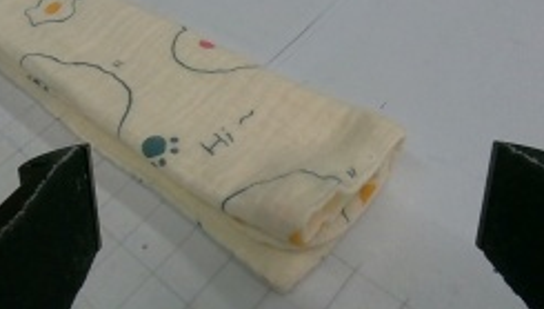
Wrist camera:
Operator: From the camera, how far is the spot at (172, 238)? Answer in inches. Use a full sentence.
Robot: Measured from the camera, the spot at (172, 238) is 7.4 inches away.
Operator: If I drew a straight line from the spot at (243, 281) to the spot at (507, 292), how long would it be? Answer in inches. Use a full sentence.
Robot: The Euclidean distance from the spot at (243, 281) to the spot at (507, 292) measures 3.6 inches.
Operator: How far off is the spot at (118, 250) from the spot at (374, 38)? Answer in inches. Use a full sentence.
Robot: The 3D distance between the spot at (374, 38) and the spot at (118, 250) comes to 6.2 inches.
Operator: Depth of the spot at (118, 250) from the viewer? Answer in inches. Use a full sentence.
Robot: Relative to the camera, the spot at (118, 250) sits at a depth of 7.3 inches.
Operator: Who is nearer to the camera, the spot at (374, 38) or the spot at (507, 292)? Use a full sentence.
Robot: In the depth comparison of the spot at (374, 38) and the spot at (507, 292), the closer one is the spot at (507, 292).
